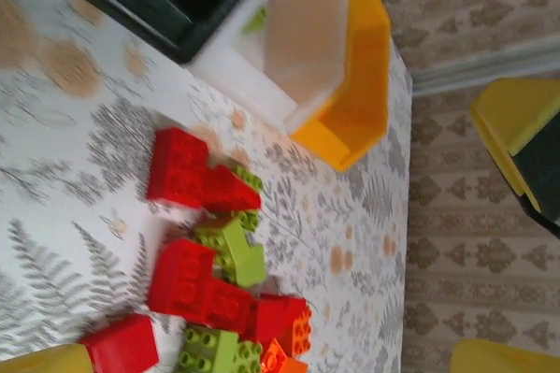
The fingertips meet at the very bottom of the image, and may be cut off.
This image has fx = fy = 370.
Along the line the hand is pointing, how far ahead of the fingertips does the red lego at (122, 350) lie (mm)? 83 mm forward.
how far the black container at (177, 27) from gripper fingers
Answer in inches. 7.6 in, roughly.
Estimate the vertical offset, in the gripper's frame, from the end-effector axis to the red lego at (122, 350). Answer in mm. Go 80 mm down.
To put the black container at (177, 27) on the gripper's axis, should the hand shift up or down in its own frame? It's up.
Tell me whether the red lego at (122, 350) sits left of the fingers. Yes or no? yes
